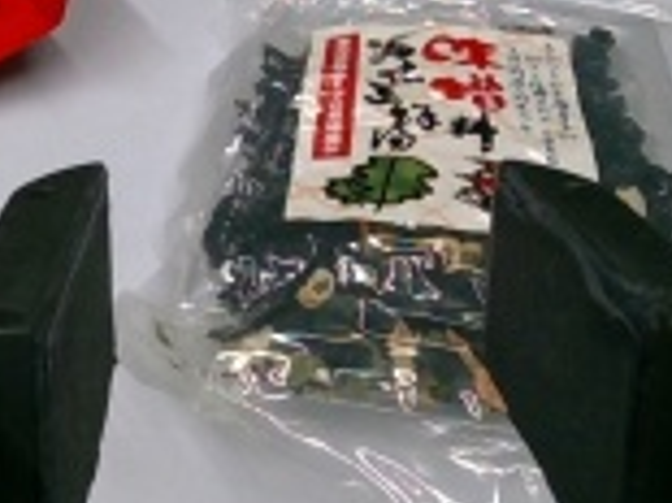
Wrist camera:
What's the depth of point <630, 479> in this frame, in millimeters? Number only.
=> 79
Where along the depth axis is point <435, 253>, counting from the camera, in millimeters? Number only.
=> 285
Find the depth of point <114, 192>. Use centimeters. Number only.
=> 33.5
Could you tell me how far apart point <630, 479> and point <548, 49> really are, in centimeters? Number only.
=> 31.6
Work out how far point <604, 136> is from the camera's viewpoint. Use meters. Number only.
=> 0.336
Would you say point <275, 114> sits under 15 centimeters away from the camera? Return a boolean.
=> false
